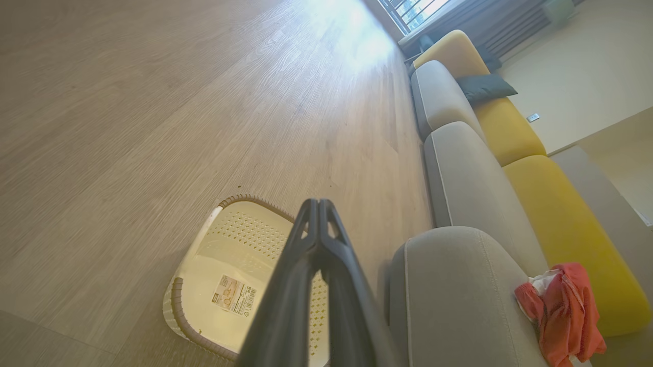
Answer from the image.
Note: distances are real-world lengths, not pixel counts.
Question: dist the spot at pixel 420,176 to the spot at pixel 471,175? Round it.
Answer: Just about 29 cm.

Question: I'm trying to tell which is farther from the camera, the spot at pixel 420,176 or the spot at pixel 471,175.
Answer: The spot at pixel 420,176 is farther.

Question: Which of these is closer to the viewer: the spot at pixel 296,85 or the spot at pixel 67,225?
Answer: Should be the spot at pixel 67,225.

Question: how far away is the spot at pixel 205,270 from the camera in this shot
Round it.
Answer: The spot at pixel 205,270 sits about 46 cm away.

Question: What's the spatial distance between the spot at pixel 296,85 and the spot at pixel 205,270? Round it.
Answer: Roughly 80 cm in a straight line.

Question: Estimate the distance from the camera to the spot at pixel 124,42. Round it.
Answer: The depth is 58 cm.

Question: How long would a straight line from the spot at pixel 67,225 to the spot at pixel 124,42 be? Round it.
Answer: Looks like 46 cm.

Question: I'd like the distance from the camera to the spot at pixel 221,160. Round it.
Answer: It's roughly 62 cm from the lens.

